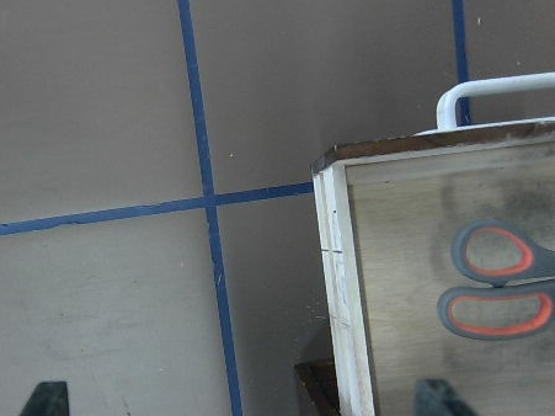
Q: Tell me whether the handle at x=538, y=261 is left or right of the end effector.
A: right
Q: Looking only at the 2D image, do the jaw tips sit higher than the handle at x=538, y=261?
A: no
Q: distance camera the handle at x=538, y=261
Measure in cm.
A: 41 cm
